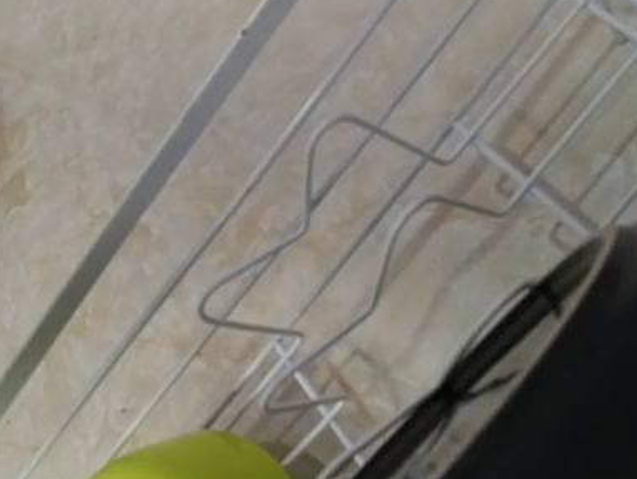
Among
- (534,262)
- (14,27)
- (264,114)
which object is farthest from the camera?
(14,27)

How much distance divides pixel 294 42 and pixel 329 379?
0.529 ft

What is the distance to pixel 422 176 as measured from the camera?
0.34 meters

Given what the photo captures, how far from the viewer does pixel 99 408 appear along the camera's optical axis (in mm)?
427

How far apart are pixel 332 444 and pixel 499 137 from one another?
0.449 ft

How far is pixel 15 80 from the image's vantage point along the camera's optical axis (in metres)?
0.55

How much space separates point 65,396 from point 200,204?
13.3cm

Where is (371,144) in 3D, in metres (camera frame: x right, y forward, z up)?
(0.022, 0.359, 0.040)

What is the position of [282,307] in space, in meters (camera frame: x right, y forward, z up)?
(-0.015, 0.368, -0.030)

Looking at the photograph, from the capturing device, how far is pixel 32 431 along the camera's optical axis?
0.46 metres

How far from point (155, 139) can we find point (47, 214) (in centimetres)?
9.7

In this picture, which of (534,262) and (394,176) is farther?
(394,176)

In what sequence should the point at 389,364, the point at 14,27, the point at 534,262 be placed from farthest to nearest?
the point at 14,27 > the point at 389,364 > the point at 534,262

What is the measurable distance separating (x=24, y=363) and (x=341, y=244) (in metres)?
0.14

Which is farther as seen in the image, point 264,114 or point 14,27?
point 14,27

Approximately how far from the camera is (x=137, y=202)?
0.27 meters

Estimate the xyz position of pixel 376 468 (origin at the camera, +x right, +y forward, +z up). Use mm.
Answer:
(17, 249, -67)

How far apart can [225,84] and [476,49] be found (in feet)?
0.41

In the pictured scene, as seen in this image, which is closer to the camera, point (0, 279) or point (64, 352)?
point (64, 352)

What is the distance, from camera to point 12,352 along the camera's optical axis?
0.48m

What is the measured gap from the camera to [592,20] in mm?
307

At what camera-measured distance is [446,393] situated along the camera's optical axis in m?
0.24

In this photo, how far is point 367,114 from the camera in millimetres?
363
